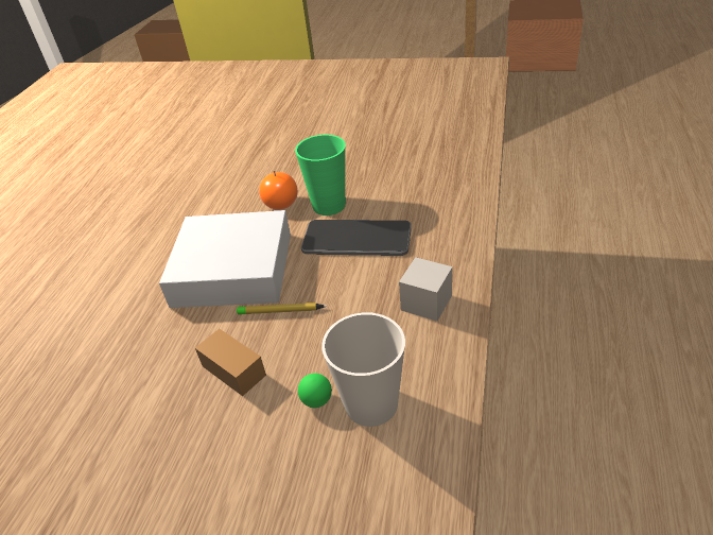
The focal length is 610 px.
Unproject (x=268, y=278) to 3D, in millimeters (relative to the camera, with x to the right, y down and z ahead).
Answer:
(-114, 15, 795)

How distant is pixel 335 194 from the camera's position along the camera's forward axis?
93.8 centimetres

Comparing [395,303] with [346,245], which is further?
[346,245]

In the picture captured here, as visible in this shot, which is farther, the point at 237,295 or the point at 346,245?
the point at 346,245

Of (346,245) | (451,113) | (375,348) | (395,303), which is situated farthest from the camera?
(451,113)

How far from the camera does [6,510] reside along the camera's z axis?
629mm

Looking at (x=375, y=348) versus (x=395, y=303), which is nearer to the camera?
(x=375, y=348)

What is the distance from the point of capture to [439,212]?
941 millimetres

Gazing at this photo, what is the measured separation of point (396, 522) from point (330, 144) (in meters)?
0.57

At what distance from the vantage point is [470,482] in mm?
606

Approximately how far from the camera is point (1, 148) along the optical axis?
125.3 centimetres

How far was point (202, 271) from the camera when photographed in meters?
0.82

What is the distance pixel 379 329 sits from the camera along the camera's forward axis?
65.5 centimetres

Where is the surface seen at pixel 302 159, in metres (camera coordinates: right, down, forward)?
(-0.079, -0.158, 0.894)

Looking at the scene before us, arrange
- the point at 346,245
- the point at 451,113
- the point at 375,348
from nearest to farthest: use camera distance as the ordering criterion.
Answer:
the point at 375,348 → the point at 346,245 → the point at 451,113

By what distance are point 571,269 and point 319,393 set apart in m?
1.48

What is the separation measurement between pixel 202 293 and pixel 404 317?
10.72 inches

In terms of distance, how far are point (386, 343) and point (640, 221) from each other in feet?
5.68

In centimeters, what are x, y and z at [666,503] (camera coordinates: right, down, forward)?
(68.4, 52.1, 136.5)

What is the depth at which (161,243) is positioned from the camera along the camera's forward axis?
95.0 cm

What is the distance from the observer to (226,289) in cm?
81.0

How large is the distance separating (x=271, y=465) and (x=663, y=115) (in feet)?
8.36

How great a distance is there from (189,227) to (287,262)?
15.4cm
